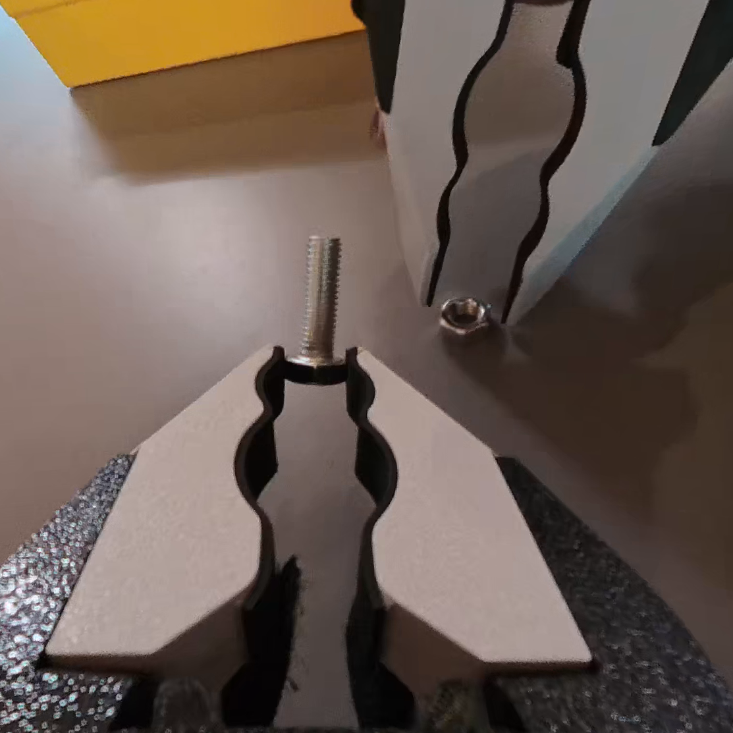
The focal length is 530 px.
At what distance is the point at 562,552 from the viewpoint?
7.9 centimetres

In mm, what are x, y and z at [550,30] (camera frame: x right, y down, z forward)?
(93, -174, 305)

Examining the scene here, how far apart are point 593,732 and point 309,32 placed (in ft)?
1.262

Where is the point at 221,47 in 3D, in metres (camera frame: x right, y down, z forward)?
(-0.098, -0.206, 0.356)

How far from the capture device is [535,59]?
11.51 inches

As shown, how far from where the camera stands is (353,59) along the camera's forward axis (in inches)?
13.00

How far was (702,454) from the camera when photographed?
161mm

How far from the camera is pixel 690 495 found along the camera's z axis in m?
0.155

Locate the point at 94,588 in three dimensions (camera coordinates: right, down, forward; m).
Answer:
(-0.037, 0.030, 0.065)

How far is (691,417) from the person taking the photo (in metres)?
0.168

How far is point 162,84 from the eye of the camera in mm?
363

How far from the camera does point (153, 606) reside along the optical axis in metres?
0.064

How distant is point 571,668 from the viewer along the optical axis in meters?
0.063
